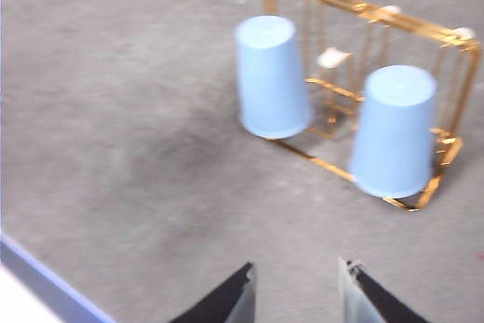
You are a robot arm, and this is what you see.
how much further does the gripper need to advance to be level with the light blue ribbed cup near (x=392, y=153)
(a) 245mm
(b) 443mm

a

How far do I need to slide sideways to line up with the light blue ribbed cup near (x=392, y=153)?
(a) right by 78mm
(b) left by 78mm

a

